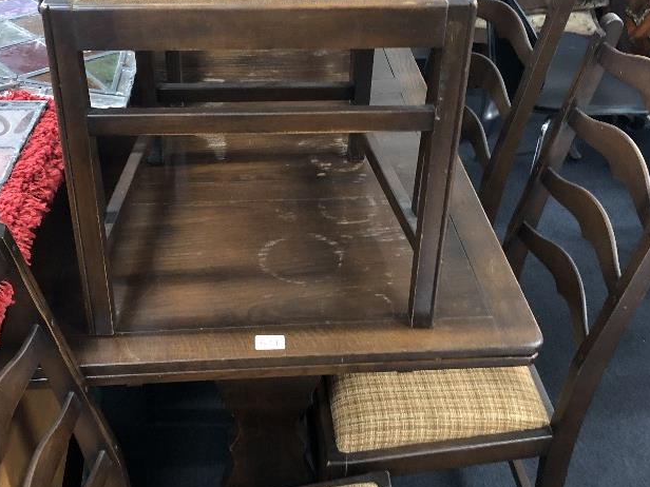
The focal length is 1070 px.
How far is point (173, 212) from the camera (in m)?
1.78
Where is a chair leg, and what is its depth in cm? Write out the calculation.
Location: (439, 161)
Endpoints: (417, 326), (458, 6)
Size in pixels = sqrt((458 - 417)**2 + (326 - 6)**2) = 323 px
Physical size ~ 42.7 cm
Distance from the camera = focal length * physical size / size in pixels = 1070 * 42.7 / 323 = 141.5 cm
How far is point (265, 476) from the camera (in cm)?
179.7
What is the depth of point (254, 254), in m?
1.69
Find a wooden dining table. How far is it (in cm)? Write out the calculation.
Location: (290, 273)
Endpoints: (58, 307), (497, 244)
Size in pixels = sqrt((497 - 58)**2 + (307 - 244)**2) = 443 px
Physical size ~ 68.9 cm
Distance from the camera = focal length * physical size / size in pixels = 1070 * 68.9 / 443 = 166.4 cm
